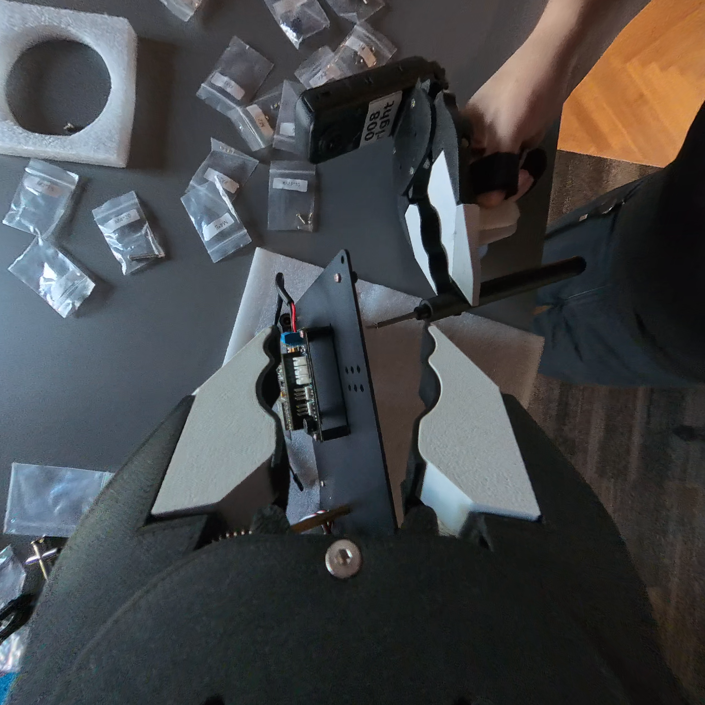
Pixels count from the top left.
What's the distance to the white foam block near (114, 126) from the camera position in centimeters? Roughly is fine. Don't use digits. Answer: Twenty-five centimetres
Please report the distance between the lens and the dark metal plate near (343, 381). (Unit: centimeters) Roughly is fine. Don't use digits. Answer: Eighteen centimetres
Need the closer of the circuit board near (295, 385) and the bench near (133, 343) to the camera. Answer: The circuit board
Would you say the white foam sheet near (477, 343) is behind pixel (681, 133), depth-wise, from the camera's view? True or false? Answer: False
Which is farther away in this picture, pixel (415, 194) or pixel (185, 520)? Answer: Pixel (415, 194)
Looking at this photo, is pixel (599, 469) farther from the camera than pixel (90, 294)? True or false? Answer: True
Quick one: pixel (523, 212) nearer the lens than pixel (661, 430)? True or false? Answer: True
